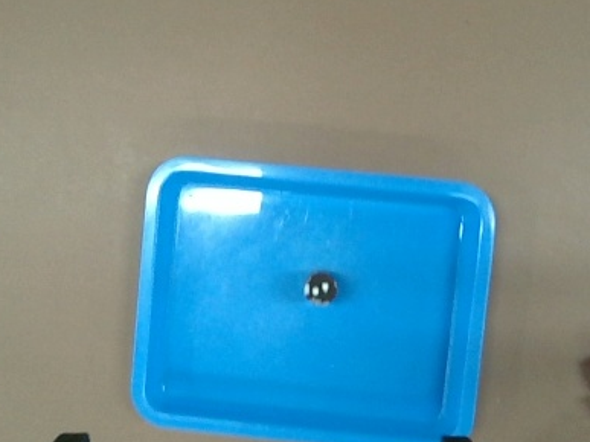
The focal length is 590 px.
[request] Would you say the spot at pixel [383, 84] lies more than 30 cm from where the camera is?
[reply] yep
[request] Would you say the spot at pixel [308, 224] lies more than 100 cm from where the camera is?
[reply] nope
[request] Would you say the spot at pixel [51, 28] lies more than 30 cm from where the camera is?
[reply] yep
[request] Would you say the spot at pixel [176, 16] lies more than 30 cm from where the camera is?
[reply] yep
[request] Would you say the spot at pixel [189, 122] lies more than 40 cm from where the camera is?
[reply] yep
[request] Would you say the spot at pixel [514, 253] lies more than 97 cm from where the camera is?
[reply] nope
